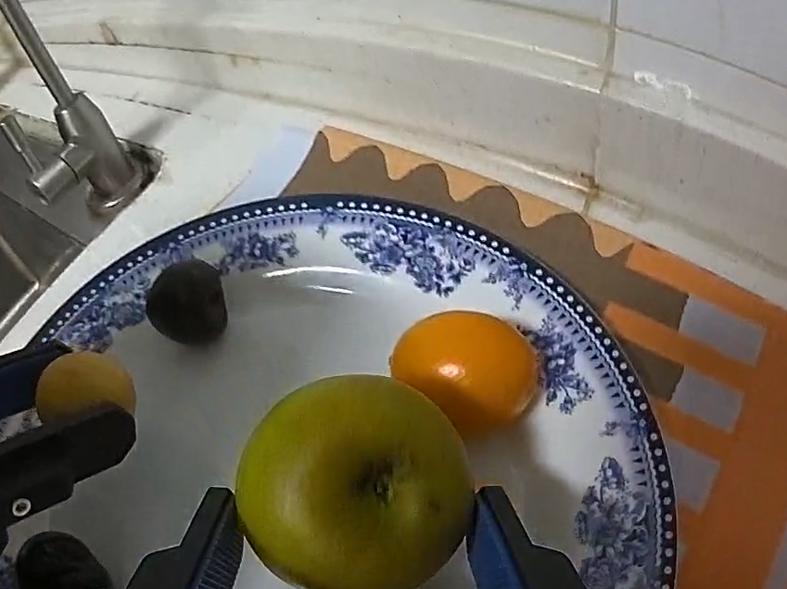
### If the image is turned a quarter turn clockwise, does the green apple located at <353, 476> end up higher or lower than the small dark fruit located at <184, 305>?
lower

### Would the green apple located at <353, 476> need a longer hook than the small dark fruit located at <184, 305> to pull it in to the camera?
no

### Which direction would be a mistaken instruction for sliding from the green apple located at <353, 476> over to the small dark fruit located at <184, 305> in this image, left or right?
right

